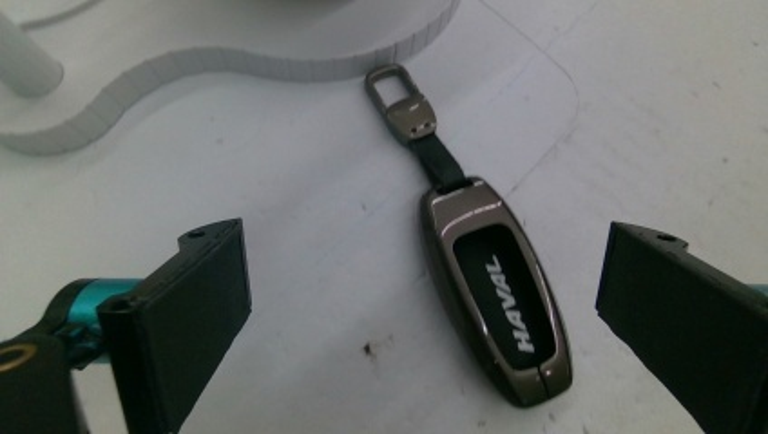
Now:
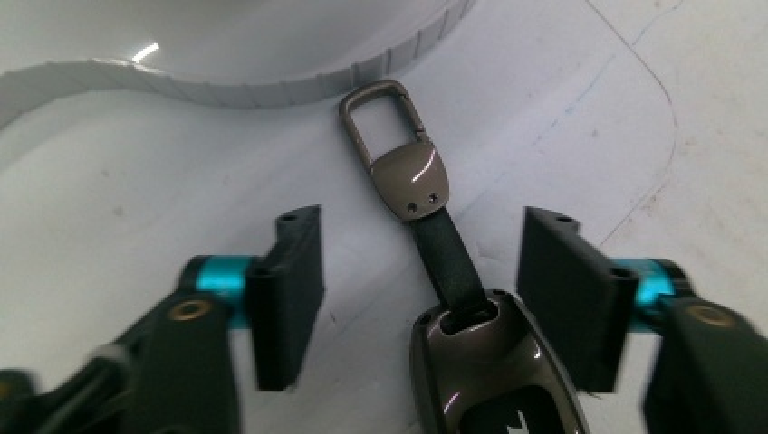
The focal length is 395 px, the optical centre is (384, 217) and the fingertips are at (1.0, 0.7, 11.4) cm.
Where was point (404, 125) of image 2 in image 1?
[407, 90]
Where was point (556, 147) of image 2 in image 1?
[503, 105]
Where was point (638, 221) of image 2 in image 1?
[561, 148]
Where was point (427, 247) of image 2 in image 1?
[426, 154]
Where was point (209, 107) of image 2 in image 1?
[282, 81]
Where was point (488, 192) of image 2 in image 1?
[462, 130]
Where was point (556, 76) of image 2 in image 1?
[500, 66]
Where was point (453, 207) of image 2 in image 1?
[440, 136]
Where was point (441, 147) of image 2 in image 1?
[429, 99]
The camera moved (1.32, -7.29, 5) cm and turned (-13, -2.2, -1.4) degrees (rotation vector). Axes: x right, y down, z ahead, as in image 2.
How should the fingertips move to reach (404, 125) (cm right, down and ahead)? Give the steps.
Same point in image 1: (407, 90)
Lens distortion: small
Without the rotation = (407, 90) rotated by (13, 2.2, 1.4) degrees = (430, -18)
Disparity in y = -18 - 125 = -143 px
Pixels from centre = -18 - 217 = -235 px
Depth = (focal length · move down - pixels from centre · move ahead) / disparity = (395 · (-7.29) - (-235) · 5) / (-143) = (-2879.55 - (-1175)) / (-143) = -1704.55 / (-143) = 11.9 cm
Right of the camera = (x - centre x) · depth / focal length = (404 - 384) · 11.9 / 395 = 0.6 cm
Down from the camera = (y - centre y) · depth / focal length = (125 - 217) · 11.9 / 395 = -2.8 cm
Offset = (right, down, depth) - fingertips = (0.6, -2.8, 11.9) - (1.0, 0.7, 11.4) = (-0.4, -3.5, 0.5) cm
Between the fingers? no
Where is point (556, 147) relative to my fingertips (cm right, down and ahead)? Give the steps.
Same point in image 1: (503, 105)
Lens distortion: small
Without the rotation = (503, 105) rotated by (13, 2.2, 1.4) degrees = (537, 1)
Disparity in y = 1 - 147 = -146 px
Pixels from centre = 1 - 217 = -216 px
Depth = (focal length · move down - pixels from centre · move ahead) / disparity = (395 · (-7.29) - (-216) · 5) / (-146) = (-2879.55 - (-1080)) / (-146) = -1799.55 / (-146) = 12.3 cm
Right of the camera = (x - centre x) · depth / focal length = (556 - 384) · 12.3 / 395 = 5.4 cm
Down from the camera = (y - centre y) · depth / focal length = (147 - 217) · 12.3 / 395 = -2.2 cm
Offset = (right, down, depth) - fingertips = (5.4, -2.2, 12.3) - (1.0, 0.7, 11.4) = (4.4, -2.9, 0.9) cm
Between the fingers? no
